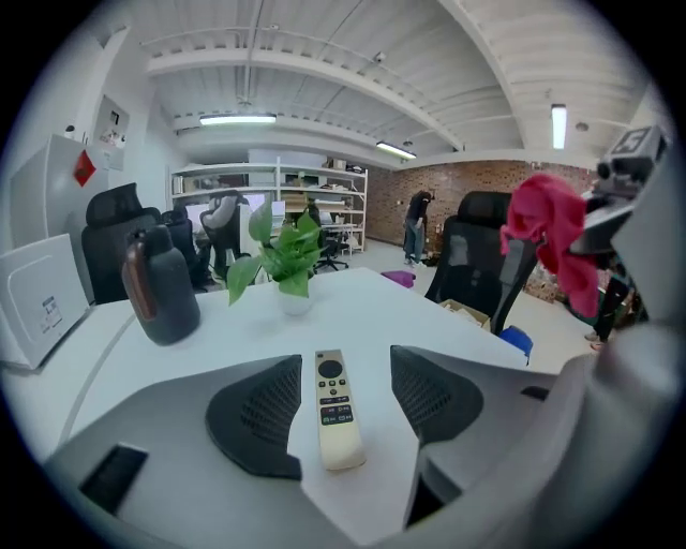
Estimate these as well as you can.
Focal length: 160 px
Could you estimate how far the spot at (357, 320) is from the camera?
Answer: 13.8 inches.
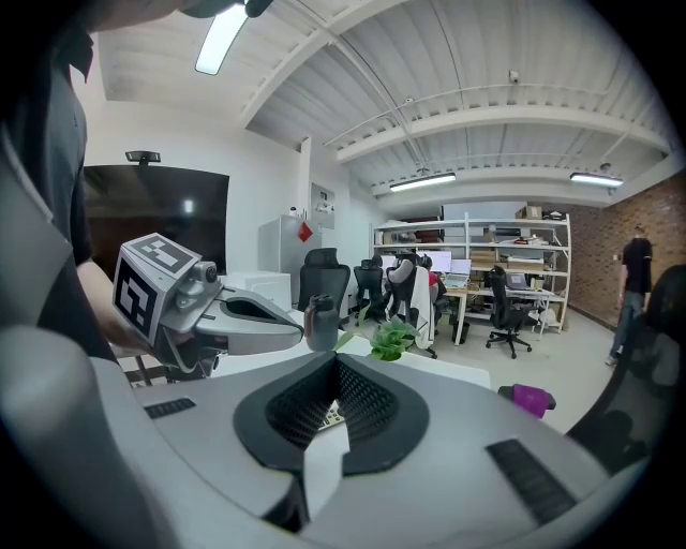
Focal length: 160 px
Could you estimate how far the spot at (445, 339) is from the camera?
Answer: 77.1 inches.
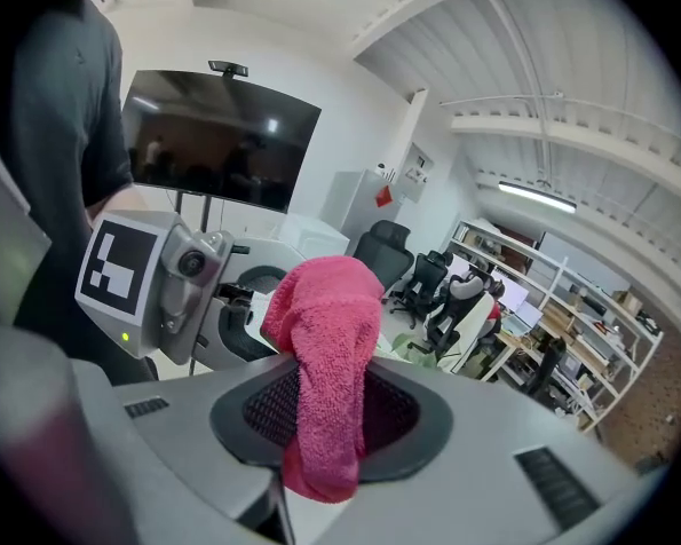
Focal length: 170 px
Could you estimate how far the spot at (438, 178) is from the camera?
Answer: 79.4 inches.
